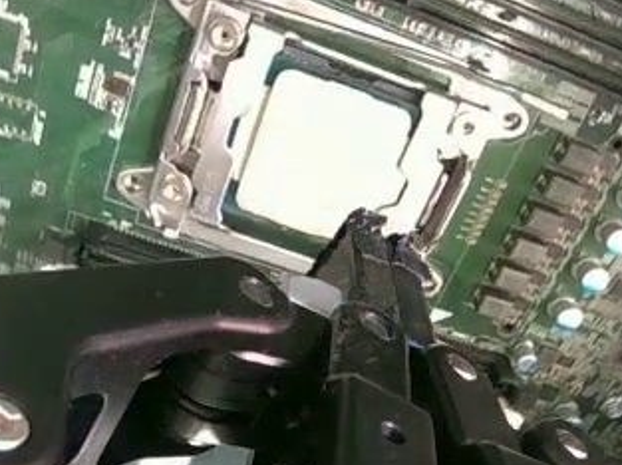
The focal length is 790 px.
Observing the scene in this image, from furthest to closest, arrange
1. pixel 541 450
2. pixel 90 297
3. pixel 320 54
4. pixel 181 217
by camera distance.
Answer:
pixel 181 217, pixel 320 54, pixel 541 450, pixel 90 297

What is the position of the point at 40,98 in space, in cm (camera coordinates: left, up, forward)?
(7.4, 3.6, 22.1)

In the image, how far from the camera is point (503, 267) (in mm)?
239

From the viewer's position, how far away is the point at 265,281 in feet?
0.37

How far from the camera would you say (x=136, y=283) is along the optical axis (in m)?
0.10

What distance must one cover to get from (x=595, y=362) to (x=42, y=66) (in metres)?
0.19

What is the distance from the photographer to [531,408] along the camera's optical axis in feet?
0.87

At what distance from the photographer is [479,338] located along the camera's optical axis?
25.5 cm

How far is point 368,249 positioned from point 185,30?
93 mm

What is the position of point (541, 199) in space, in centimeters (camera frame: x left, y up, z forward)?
(-6.7, 0.9, 23.3)

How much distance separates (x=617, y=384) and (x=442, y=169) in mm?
103

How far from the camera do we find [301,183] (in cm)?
22.3

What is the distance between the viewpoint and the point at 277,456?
0.10 metres

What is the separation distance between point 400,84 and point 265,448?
5.07 inches

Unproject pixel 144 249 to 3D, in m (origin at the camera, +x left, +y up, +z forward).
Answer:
(0.050, -0.005, 0.238)

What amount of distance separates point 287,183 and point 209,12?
0.05 metres

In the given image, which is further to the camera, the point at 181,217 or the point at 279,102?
the point at 181,217

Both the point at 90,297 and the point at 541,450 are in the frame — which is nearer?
the point at 90,297

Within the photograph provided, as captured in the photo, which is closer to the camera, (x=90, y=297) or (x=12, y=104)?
(x=90, y=297)

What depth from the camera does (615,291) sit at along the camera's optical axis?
0.809 ft

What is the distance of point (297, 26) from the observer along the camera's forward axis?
0.21 meters

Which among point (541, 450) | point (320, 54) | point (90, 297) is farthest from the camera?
point (320, 54)

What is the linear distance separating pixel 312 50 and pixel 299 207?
43 millimetres
